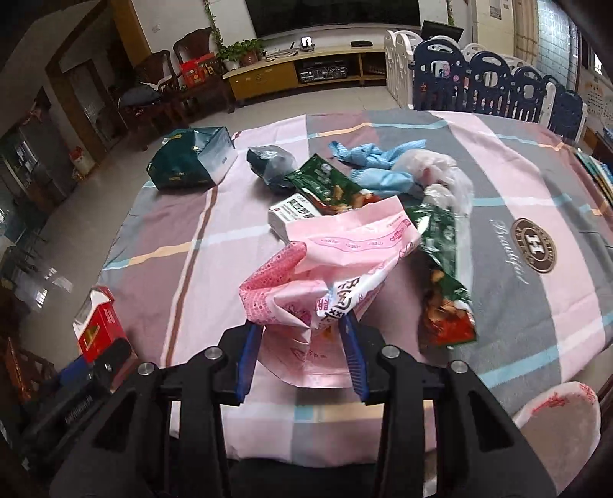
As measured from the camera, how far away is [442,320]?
0.152 m

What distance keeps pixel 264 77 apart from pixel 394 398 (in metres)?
2.297

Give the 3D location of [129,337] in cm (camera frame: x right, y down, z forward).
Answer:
(-22.1, 11.3, 22.3)

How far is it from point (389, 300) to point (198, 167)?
32.3 cm

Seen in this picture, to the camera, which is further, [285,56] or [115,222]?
[285,56]

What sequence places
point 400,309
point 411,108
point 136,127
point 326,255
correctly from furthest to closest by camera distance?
point 136,127, point 411,108, point 400,309, point 326,255

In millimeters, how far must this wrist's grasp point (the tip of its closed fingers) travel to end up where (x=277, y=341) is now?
23

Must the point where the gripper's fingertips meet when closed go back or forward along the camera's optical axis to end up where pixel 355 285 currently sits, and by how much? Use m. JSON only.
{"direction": "back", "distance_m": 0.022}

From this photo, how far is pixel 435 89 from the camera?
1016mm

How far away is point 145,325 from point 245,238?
169mm

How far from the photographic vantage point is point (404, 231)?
12.4 centimetres

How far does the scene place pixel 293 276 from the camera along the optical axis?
0.367 ft

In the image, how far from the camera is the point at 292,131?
41.3 cm

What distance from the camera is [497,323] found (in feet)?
0.513

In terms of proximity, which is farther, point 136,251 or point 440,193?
point 136,251

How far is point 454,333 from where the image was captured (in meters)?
0.137

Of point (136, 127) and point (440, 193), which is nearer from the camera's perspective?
point (440, 193)

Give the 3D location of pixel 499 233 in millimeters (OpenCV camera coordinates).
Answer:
(231, -18, 208)

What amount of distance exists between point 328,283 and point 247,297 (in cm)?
3.9

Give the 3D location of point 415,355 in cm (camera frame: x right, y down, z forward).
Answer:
(9.3, 8.8, 16.5)

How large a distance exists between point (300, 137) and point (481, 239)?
13.20 inches

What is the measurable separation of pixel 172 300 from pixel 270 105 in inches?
81.71

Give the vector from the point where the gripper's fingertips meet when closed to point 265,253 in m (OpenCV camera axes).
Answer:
(-0.043, -0.031, 0.128)

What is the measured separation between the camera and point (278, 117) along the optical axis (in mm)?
1633

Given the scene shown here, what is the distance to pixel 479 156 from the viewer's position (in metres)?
0.289

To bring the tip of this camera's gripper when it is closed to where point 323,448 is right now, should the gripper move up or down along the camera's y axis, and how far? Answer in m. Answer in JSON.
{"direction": "down", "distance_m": 0.117}

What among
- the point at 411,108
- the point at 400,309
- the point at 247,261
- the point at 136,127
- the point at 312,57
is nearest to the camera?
the point at 400,309
